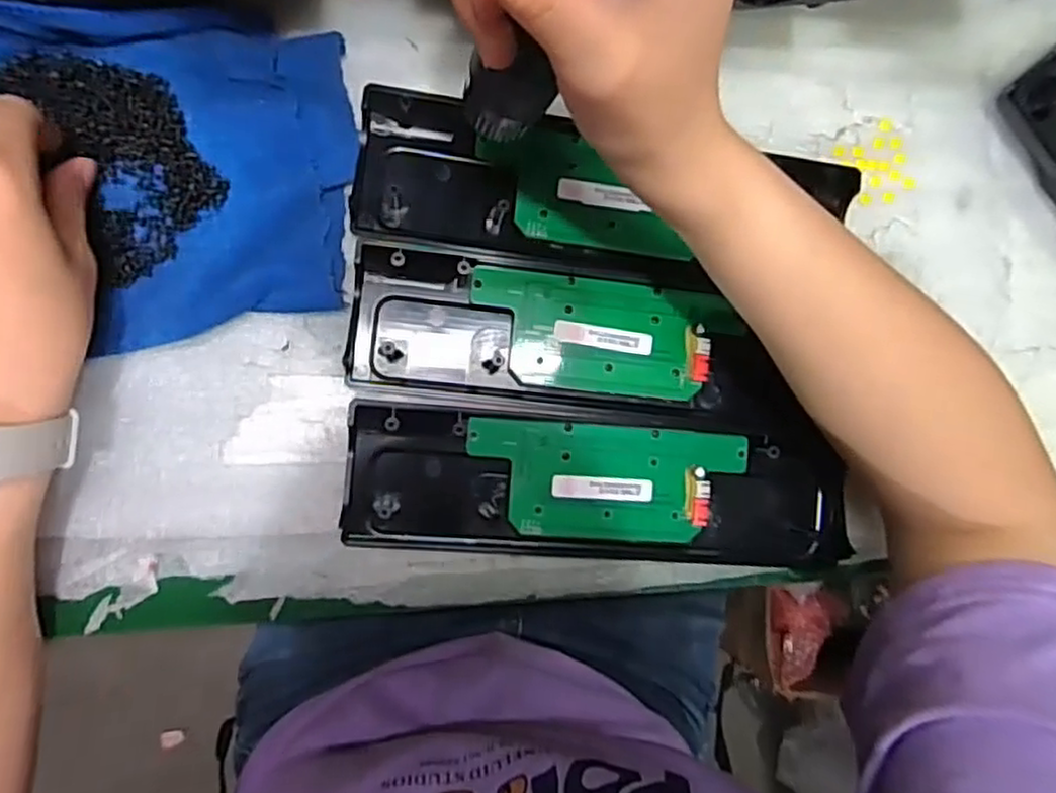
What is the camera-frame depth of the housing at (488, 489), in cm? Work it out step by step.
Edge pixels: (345, 476), (843, 502)
Real size across the line of sight ~ 24.0 cm
Size in pixels = sqrt((843 - 345)**2 + (502 - 476)**2) = 499 px
Focal length ~ 730 px
Depth = focal length * real size / size in pixels = 730 * 24.0 / 499 = 35.1 cm
